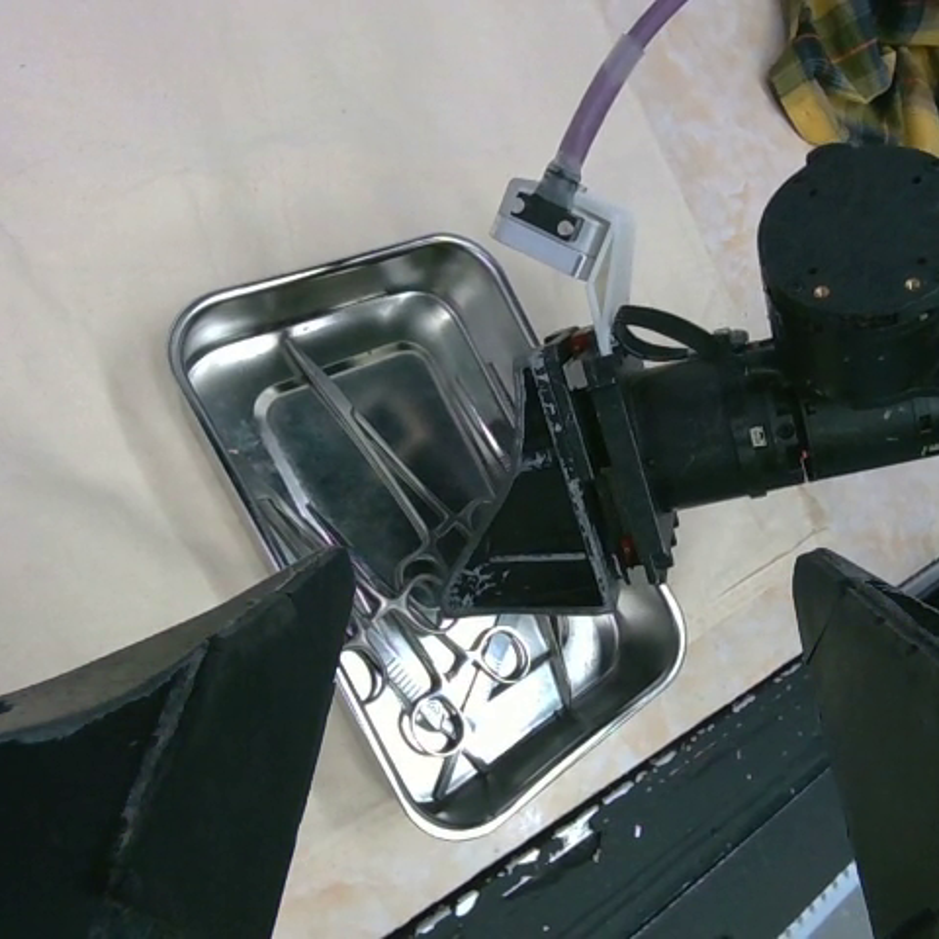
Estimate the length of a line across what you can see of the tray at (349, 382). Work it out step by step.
Actual size ≈ 24.0 cm
Opposite edges: (310, 271), (567, 763)
Apparent size = √((567 - 310)² + (763 - 271)²) = 555 px
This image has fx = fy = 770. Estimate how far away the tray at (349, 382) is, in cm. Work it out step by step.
Depth = focal length × actual size / apparent size = 770 × 24.0 / 555 = 33.3 cm
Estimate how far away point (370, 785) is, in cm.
32.3
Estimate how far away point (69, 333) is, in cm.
30.7
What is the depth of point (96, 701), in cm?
7.7
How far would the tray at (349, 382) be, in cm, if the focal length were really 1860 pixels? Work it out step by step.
Depth = focal length × actual size / apparent size = 1860 × 24.0 / 555 = 80.4 cm
